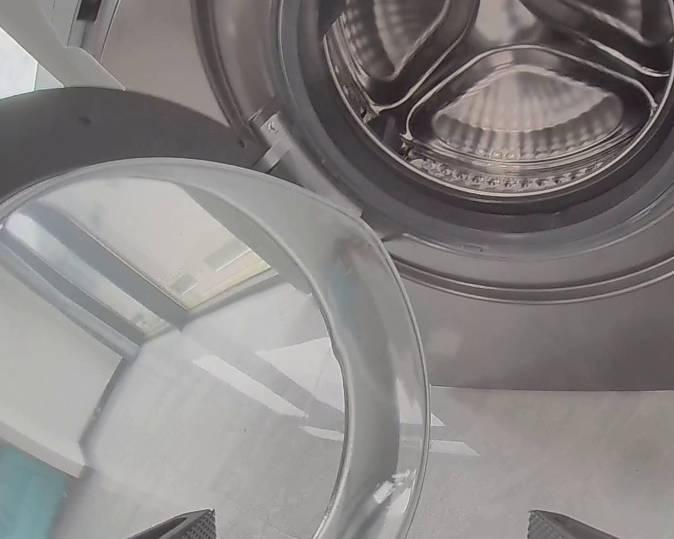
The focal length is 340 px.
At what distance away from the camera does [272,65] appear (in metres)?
0.243

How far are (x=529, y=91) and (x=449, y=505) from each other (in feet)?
2.126

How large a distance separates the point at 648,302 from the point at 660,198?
0.126m

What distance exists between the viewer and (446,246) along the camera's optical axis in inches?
12.70

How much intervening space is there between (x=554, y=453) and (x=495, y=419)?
0.116m

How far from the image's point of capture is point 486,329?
1.302 feet

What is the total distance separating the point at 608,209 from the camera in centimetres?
22.7

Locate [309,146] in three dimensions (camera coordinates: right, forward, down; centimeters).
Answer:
(-2.4, 29.6, -10.8)

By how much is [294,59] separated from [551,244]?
0.260 meters

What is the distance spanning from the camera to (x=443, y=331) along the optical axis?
0.438 meters

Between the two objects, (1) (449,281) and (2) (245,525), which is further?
(2) (245,525)

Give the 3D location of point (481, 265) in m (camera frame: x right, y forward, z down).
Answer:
(0.148, 0.333, -0.008)

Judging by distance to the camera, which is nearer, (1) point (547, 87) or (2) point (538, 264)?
(2) point (538, 264)

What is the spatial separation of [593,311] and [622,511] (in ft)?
0.906

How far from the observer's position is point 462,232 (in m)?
0.320

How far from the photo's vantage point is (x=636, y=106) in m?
0.350

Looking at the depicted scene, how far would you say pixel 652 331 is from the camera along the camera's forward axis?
0.876ft

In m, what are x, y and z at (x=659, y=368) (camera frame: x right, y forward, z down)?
(0.399, 0.296, 0.102)

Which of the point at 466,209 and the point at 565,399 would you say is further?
the point at 565,399

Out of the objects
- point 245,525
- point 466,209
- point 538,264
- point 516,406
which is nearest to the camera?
point 538,264

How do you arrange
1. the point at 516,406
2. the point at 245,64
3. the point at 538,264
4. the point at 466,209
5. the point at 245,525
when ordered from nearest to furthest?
1. the point at 245,64
2. the point at 538,264
3. the point at 466,209
4. the point at 516,406
5. the point at 245,525

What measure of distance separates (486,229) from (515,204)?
0.045 m

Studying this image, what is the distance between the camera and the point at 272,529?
2.037 feet
